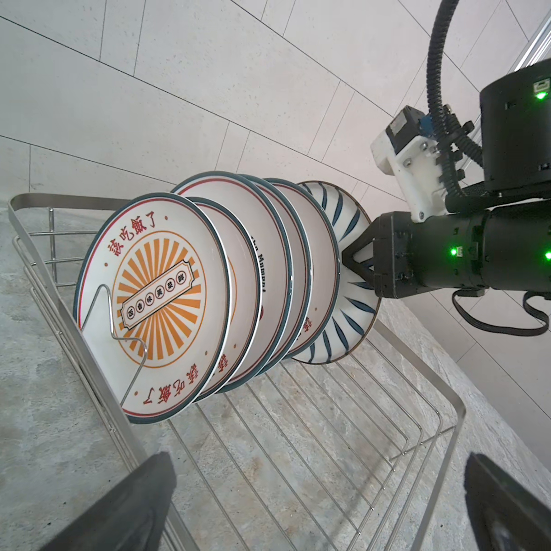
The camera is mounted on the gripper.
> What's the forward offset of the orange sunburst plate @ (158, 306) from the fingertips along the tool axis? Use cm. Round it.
18
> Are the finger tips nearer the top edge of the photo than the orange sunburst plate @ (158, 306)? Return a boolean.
False
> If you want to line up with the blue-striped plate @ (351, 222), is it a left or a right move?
right
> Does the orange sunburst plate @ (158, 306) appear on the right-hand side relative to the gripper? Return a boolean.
False
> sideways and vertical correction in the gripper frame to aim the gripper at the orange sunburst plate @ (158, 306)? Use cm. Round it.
left: 14 and down: 4
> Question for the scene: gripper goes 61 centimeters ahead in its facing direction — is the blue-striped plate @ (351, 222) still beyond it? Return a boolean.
False
